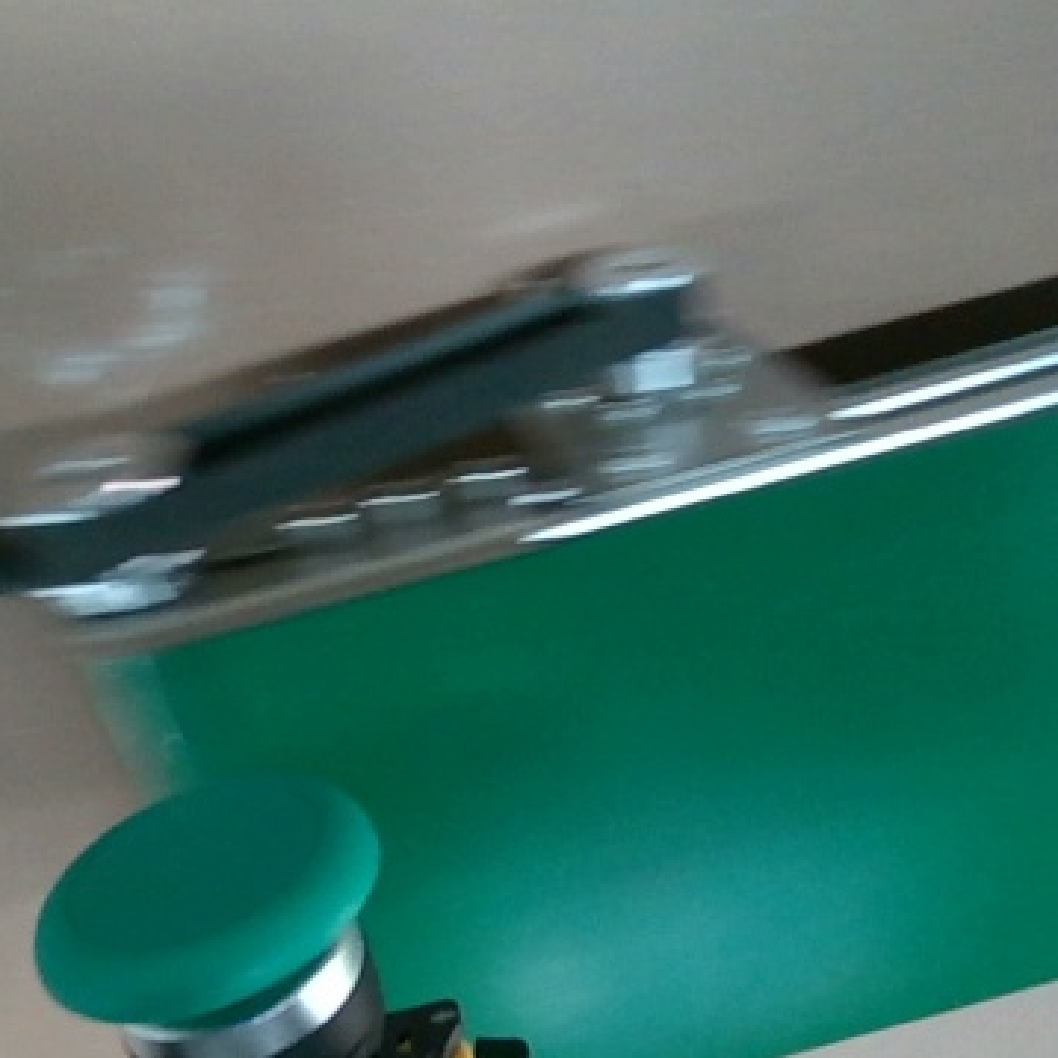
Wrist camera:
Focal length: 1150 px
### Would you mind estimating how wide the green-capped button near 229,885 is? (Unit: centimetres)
Looks like 3.8cm.

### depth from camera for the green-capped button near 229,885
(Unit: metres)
0.120m or so.

